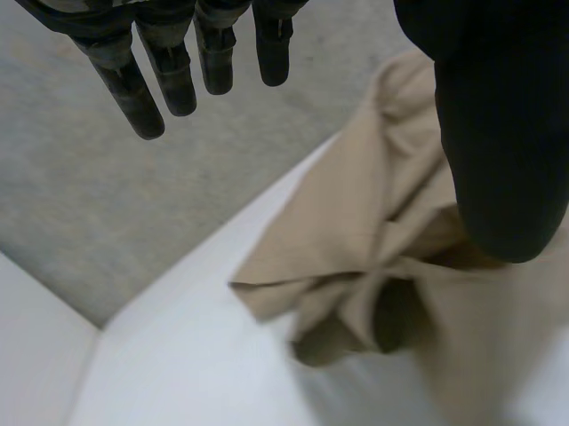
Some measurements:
Is the surface at (x=268, y=342) in excess of 600 mm from the lens? Write 1 for yes and 0 for no.
0
What is the direct line distance between the surface at (x=268, y=342) and the surface at (x=140, y=266)?
about 452 mm
Next, the distance between the surface at (x=218, y=357) and the surface at (x=179, y=139).
about 431 mm
